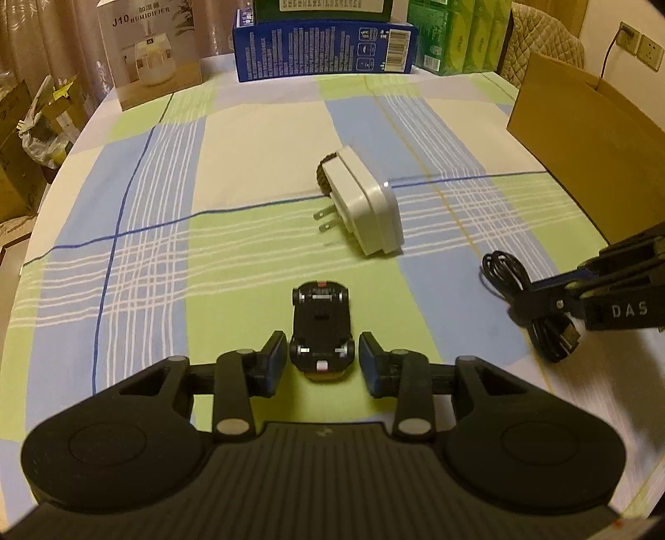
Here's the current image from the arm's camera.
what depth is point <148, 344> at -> 17.0 cm
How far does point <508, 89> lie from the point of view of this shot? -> 46.9 cm
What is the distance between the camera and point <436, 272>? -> 21.2 cm
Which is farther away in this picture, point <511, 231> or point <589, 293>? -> Point <511, 231>
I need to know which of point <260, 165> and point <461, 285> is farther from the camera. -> Point <260, 165>
